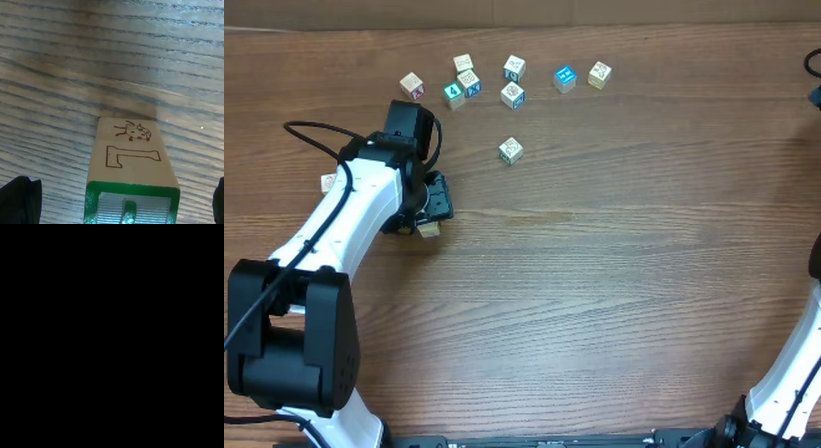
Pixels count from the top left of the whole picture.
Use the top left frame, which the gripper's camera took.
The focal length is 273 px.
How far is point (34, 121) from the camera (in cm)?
14.1
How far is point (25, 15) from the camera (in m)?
0.126
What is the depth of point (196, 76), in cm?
13.5
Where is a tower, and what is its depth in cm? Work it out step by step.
Location: (130, 166)
Edge pixels: (87, 181), (180, 188)
Span in the image = sqrt((180 - 87)^2 + (188 - 181)^2) = 93 px
Physical span ≈ 2.9 cm
Depth = focal length * physical span / span in the image = 273 * 2.9 / 93 = 8.5 cm
